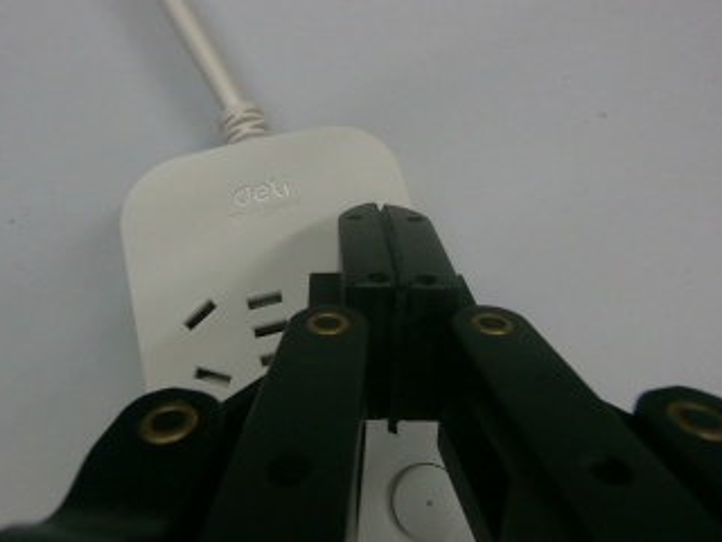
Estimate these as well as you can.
Operator: Tell me the distance from the camera to the round button at (420, 497). Report lengths in centimetres. No need to be exact. Return JSON.
Robot: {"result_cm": 10}
Operator: 20 centimetres: is the white power strip at (206, 238) farther than that from the camera? Return JSON.
Robot: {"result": false}
Operator: what is distance of the point at (612, 55) to the camera
Report lengths in centimetres. No need to be exact. Return JSON.
Robot: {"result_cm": 18}
